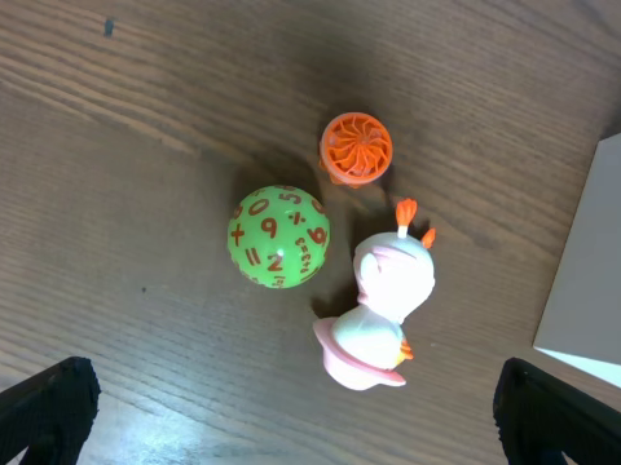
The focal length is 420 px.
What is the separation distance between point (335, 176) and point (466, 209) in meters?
0.112

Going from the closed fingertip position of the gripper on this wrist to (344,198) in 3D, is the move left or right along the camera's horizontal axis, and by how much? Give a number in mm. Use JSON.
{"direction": "right", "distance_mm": 31}

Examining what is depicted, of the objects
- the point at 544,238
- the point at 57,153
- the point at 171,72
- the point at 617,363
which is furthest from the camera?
the point at 544,238

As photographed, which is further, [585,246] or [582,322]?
[585,246]

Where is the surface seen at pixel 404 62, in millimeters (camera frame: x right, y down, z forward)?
(75, -137, 342)

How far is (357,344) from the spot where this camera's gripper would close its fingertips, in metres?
0.173

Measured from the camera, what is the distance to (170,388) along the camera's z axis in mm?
281

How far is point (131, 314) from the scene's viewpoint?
0.282 m

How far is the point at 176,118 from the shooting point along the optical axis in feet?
0.999

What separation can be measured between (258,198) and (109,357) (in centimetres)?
15.0

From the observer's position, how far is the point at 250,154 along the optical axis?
1.020ft

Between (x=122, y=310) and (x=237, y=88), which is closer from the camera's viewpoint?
(x=122, y=310)

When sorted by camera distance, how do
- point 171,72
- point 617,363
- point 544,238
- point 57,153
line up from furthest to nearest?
point 544,238 → point 171,72 → point 57,153 → point 617,363

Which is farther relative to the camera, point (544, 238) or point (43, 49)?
point (544, 238)

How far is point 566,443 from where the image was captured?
0.070 metres

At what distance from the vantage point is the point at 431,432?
0.309m

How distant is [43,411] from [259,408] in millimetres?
231

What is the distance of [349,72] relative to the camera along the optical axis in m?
0.333

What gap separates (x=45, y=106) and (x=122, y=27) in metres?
0.082

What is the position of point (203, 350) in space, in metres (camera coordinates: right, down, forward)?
(-0.074, 0.082, 0.288)

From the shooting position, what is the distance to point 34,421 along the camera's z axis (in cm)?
7.5

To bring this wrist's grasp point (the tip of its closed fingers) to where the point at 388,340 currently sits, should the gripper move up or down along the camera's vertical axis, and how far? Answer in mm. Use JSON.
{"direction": "down", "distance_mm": 33}

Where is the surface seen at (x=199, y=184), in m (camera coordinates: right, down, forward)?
(-0.081, -0.035, 0.302)

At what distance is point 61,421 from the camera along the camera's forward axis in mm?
83

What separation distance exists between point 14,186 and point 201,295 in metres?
0.150

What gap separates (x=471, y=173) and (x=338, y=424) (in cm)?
21.6

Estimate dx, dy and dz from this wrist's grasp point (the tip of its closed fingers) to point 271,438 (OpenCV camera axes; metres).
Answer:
(-0.022, 0.109, 0.194)
